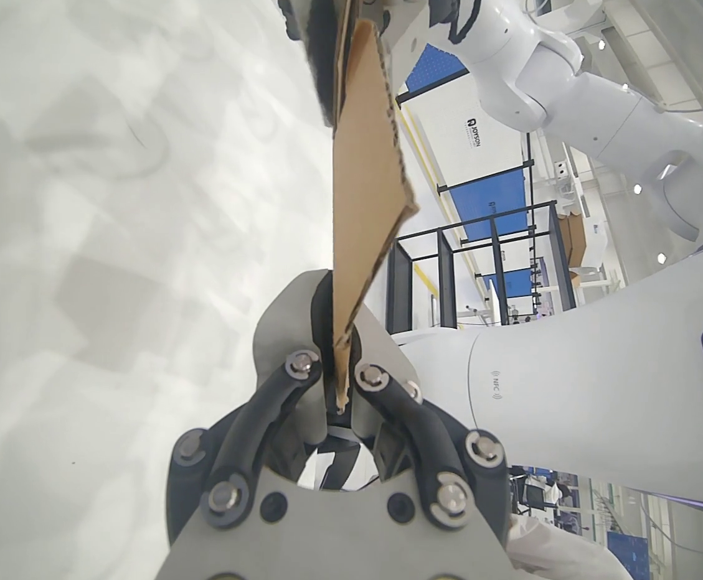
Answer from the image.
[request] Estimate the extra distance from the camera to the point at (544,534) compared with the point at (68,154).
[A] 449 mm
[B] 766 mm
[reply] [A] 449 mm
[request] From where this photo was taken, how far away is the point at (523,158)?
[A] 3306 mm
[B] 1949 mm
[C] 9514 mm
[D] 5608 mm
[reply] [A] 3306 mm
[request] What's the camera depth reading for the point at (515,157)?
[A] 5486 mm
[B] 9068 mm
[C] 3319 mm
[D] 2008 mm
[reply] [C] 3319 mm
